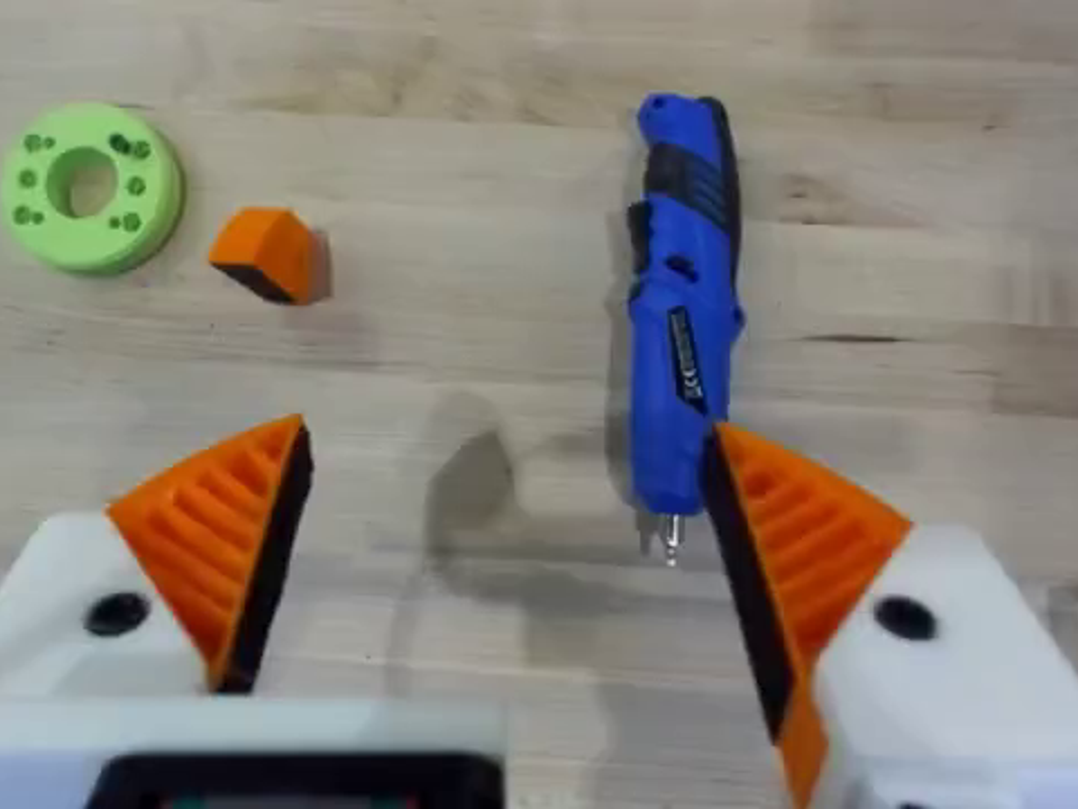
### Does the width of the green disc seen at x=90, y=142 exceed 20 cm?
nope

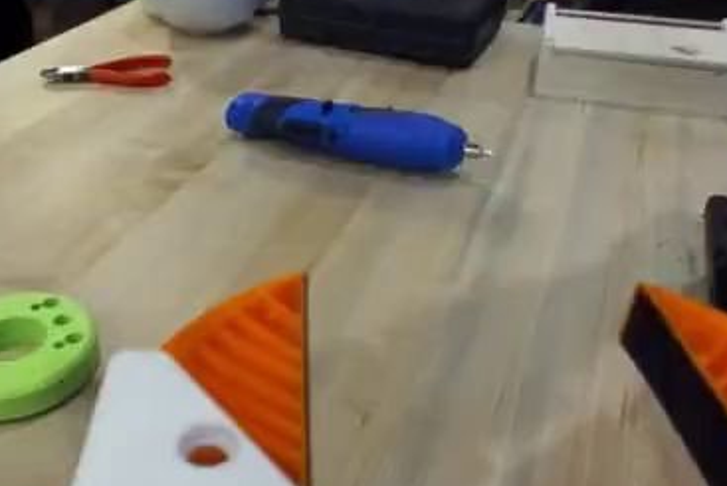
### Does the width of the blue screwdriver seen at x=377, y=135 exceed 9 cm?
nope

